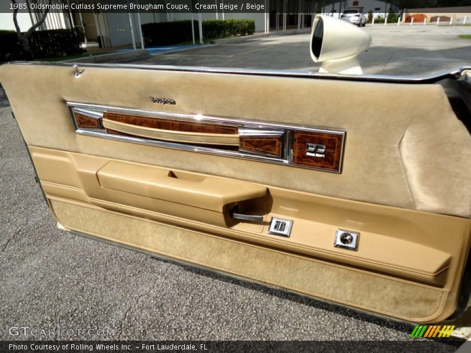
How long is the chrome door trim near (212, 120) in actual size?
66.9 cm

How far is the beige vinyl padding near (176, 185) from where the picture was taken?
116.6 cm

What is the maximum extent of the beige vinyl padding near (176, 185)?
43.2 cm

